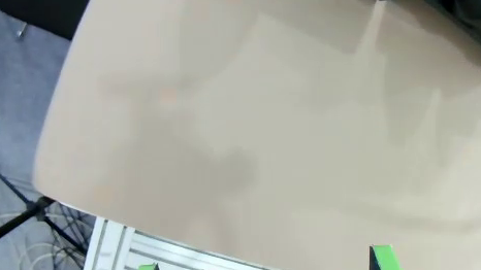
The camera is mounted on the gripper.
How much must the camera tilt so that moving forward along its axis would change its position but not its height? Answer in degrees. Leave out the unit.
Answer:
80
